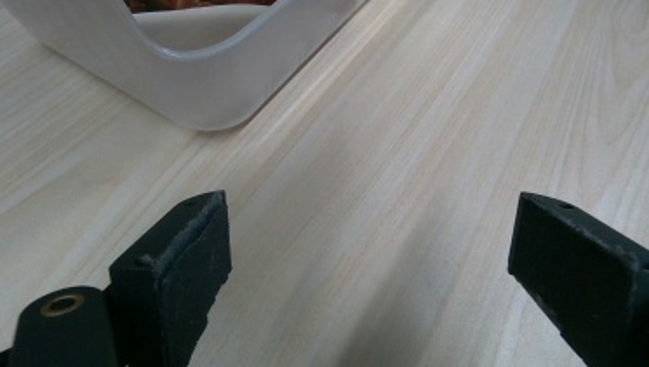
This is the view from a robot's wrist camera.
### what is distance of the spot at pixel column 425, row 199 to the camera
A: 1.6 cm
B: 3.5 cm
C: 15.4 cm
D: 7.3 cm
C

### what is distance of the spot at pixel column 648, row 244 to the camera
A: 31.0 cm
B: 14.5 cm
B

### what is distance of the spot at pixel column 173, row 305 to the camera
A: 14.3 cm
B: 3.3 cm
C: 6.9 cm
C

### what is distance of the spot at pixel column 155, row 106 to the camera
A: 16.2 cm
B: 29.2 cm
A

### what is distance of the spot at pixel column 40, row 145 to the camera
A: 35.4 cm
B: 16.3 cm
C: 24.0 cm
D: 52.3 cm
B

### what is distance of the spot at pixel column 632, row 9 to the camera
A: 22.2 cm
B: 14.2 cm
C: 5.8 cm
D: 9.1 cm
A

